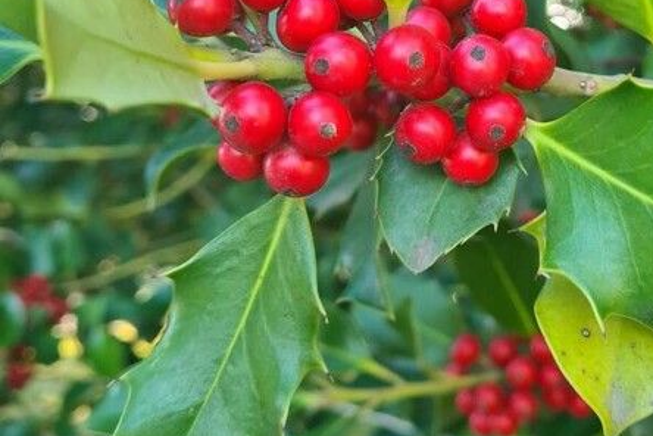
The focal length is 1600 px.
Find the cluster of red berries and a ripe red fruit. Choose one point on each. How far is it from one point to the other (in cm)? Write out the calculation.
Cluster of red berries: pixel (359, 67), depth ≈ 20.3 cm
Ripe red fruit: pixel (202, 6), depth ≈ 20.5 cm
Gap across the image ≈ 2.2 cm
Depth gap = 20.5 − 20.3 = 0.2 cm
Total distance = √(gap across the image² + depth gap²) = √(2.2² + 0.2²) = 2.2 cm
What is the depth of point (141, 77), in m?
0.180
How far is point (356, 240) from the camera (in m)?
0.263
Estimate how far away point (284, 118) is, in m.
0.205
